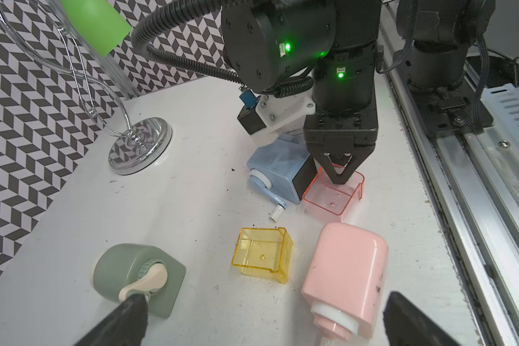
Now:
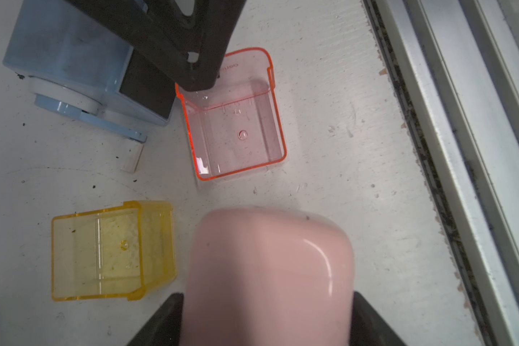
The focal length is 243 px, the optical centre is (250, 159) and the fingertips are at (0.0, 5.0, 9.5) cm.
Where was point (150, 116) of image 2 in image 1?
[294, 196]
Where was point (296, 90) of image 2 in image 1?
[373, 200]
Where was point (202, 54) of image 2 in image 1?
[344, 172]
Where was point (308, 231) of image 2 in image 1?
[367, 232]
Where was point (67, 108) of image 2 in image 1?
[261, 183]
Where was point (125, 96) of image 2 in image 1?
[292, 183]
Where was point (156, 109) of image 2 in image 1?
[299, 193]
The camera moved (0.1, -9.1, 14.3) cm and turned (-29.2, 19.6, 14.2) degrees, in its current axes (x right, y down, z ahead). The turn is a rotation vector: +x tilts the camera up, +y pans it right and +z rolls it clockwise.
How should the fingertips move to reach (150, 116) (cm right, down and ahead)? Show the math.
Match in image 1: (294, 196)
Lens distortion: small
Without the rotation = (294, 196) rotated by (29.2, -19.6, -14.2) degrees = (201, 66)
Shift in x = 201 − 150 = 51 px
Pixels from centre = 201 − 250 = -49 px
Depth = (focal length × move right − pixels from centre × move ahead) ÷ shift = (243 × 0.1 − (-49) × 14.3) ÷ 51 = (24.3 − (-700.7)) ÷ 51 = 725 ÷ 51 = 14.2 cm
Right of the camera = (x − centre x) × depth ÷ focal length = (150 − 250) × 14.2 ÷ 243 = -5.8 cm
Down from the camera = (y − centre y) × depth ÷ focal length = (116 − 159) × 14.2 ÷ 243 = -2.5 cm
From the fingertips = (right, down, depth) − fingertips = (-5.8, -2.5, 14.2) − (0.0, 5.0, 9.5) = (-5.8, -7.5, 4.7) cm
If I closed now, would that point be between the fingertips? no
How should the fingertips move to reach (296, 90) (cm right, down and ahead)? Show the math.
Match in image 1: (373, 200)
Lens distortion: small, but non-square pixels can throw off triangulation
Depth by eye ≈ 15.8 cm
Right of the camera ≈ 2.9 cm
Down from the camera ≈ -4.2 cm
From the fingertips = (right, down, depth) − fingertips = (2.9, -4.2, 15.8) − (0.0, 5.0, 9.5) = (2.9, -9.2, 6.3) cm
If I closed now, would that point be between the fingertips? no
